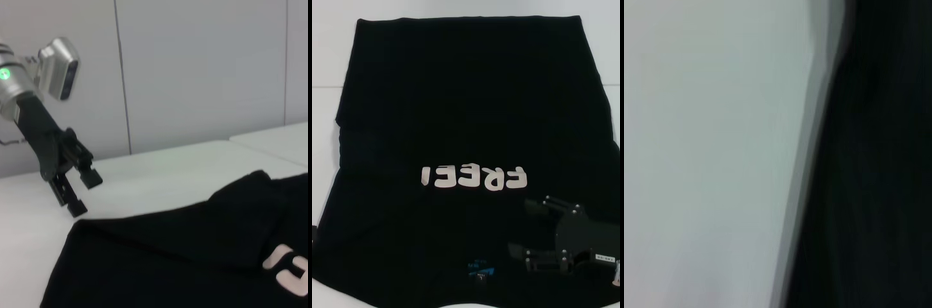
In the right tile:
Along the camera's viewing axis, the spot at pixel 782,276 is 23.0cm out.
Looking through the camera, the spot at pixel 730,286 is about 20.6cm away.
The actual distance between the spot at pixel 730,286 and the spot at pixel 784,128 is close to 7.3cm.
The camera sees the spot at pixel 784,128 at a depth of 24.4cm.
